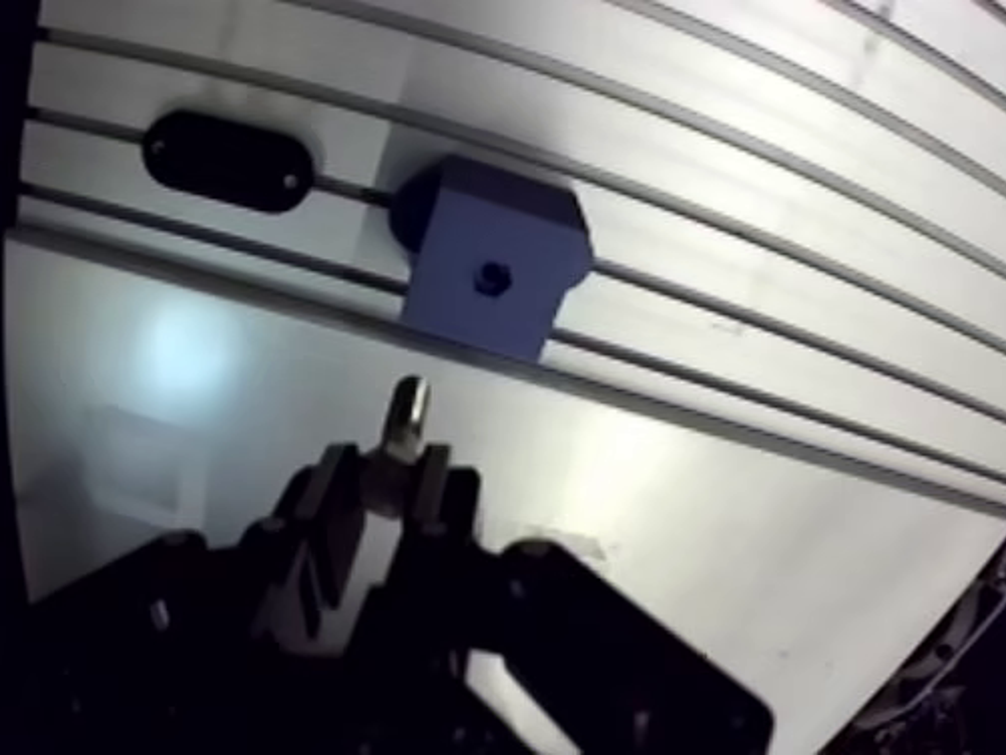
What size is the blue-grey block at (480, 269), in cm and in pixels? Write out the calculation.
Actual size ≈ 9.3 cm
Edge pixels: (460, 342), (509, 173)
Size in the image = √((509 - 460)² + (342 - 173)²) = 176 px
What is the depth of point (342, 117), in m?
0.392
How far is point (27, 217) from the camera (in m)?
0.405
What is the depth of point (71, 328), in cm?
43.4
